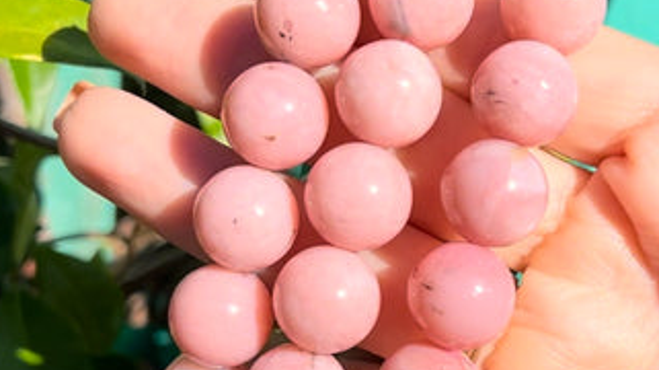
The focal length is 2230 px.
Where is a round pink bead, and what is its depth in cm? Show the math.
Pixel: (327, 299)
Edge pixels: (300, 253), (352, 346)
Apparent size = sqrt((352 - 300)^2 + (346 - 253)^2) = 107 px
True size ≈ 1.4 cm
Depth = focal length * true size / apparent size = 2230 * 1.4 / 107 = 29.2 cm
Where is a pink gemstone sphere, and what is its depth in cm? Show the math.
Pixel: (460, 294)
Edge pixels: (413, 270), (510, 319)
Apparent size = sqrt((510 - 413)^2 + (319 - 270)^2) = 109 px
True size ≈ 1.4 cm
Depth = focal length * true size / apparent size = 2230 * 1.4 / 109 = 28.6 cm
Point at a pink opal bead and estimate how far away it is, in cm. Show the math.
Pixel: (220, 315)
Edge pixels: (171, 305), (272, 325)
Apparent size = sqrt((272 - 171)^2 + (325 - 305)^2) = 103 px
True size ≈ 1.4 cm
Depth = focal length * true size / apparent size = 2230 * 1.4 / 103 = 30.3 cm
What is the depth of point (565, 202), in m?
0.34
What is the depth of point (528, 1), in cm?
29.9
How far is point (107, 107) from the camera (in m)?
0.33
